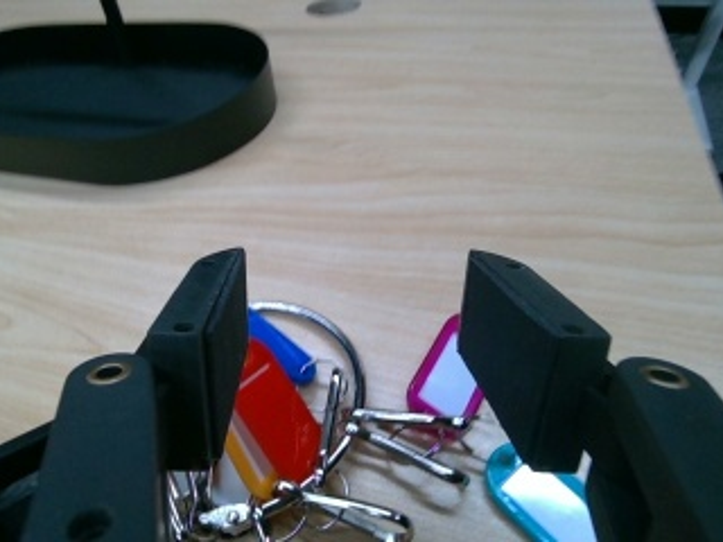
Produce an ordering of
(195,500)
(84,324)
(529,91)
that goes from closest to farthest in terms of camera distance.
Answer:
(195,500), (84,324), (529,91)

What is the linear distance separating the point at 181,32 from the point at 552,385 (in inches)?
14.46

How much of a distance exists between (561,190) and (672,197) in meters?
0.04

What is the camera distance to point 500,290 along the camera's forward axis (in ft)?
0.29

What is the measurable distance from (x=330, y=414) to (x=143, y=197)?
16.8cm

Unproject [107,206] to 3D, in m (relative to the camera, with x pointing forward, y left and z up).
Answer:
(0.245, 0.133, 0.034)

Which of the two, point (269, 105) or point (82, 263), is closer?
point (82, 263)

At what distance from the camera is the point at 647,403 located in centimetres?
6.5

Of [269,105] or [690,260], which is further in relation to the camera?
[269,105]

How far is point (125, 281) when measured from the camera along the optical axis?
206mm

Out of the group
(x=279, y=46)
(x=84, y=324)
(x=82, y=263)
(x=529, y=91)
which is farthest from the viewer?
(x=279, y=46)

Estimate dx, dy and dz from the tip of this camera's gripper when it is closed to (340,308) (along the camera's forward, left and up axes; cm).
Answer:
(7.8, 0.7, -0.8)

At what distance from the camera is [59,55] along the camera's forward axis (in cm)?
38.4

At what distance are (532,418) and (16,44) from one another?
0.48 meters

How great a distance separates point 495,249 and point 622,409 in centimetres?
14.5

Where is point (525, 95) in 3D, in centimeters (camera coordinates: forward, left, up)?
(29.9, -9.5, 10.3)

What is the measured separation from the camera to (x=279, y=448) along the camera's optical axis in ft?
0.45

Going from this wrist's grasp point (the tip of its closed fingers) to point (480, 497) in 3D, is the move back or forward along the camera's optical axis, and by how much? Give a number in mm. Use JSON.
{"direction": "forward", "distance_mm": 28}

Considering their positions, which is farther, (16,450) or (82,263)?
(82,263)

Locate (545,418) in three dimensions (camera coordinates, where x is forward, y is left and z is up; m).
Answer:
(0.078, -0.028, -0.023)

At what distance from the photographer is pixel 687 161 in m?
0.24

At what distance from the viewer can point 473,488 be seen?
0.14 m

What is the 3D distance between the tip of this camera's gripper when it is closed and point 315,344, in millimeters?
71

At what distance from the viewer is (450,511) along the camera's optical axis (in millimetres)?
139

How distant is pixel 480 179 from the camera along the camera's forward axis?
0.800ft

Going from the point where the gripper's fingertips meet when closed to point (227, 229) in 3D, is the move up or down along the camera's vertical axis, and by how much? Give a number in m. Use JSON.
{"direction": "up", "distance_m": 0.026}

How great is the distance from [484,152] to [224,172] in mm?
137
